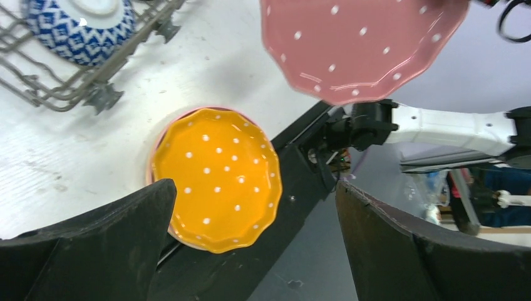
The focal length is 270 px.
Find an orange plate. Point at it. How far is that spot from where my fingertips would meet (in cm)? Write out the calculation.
Where the fingertips would meet: at (254, 184), depth: about 14.9 cm
Orange plate: at (215, 153), depth: about 38.7 cm
Ahead = object depth - fingertip depth = 38.7 - 14.9 = 23.8 cm
Right of the fingertips: about -6.5 cm
Down from the fingertips: about -1.7 cm
Straight-line distance = sqrt(ahead^2 + right^2 + down^2) = sqrt(23.8^2 + (-6.5)^2 + (-1.7)^2) = 24.7 cm
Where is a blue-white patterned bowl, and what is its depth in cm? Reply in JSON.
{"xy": [82, 27], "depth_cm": 28.7}
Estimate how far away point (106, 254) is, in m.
0.085
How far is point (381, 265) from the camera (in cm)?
8.9
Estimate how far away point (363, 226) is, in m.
0.106
